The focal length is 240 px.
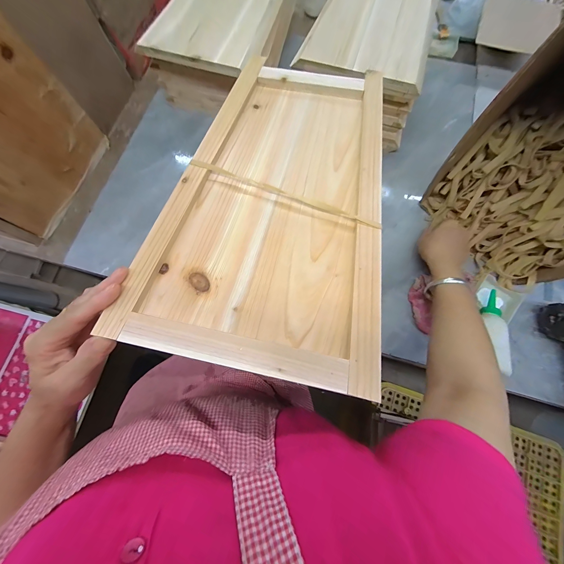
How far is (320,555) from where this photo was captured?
141 millimetres

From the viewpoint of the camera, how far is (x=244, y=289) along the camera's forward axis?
0.245 m

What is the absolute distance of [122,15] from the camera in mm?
567

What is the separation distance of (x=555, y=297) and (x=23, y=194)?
106.1cm

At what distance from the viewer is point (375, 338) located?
219 millimetres

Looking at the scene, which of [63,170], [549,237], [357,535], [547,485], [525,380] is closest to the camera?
[357,535]

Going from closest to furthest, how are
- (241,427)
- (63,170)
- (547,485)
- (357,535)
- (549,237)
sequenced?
(357,535), (241,427), (549,237), (63,170), (547,485)

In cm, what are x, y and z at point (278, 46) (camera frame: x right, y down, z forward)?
(-0.9, -59.1, 60.6)

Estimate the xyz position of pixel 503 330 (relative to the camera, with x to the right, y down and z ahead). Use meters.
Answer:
(0.373, 0.081, 0.408)

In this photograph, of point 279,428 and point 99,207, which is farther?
point 99,207

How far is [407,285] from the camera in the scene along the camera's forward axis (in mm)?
483

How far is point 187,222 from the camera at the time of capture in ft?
0.896

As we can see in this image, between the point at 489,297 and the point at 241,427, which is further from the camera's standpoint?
the point at 489,297

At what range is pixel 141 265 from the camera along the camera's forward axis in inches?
9.61

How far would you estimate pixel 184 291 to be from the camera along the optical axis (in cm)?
24.3

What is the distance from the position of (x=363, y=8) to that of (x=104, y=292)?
0.713m

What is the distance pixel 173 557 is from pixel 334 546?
0.098 metres

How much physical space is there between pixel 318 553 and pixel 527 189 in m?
0.586

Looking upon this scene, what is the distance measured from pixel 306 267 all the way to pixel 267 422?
0.166m

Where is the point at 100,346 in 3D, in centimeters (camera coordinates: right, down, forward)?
(-16.6, 5.8, 22.0)

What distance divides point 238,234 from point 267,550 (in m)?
0.253

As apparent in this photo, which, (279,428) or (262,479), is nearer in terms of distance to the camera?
(262,479)

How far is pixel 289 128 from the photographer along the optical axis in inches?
13.16
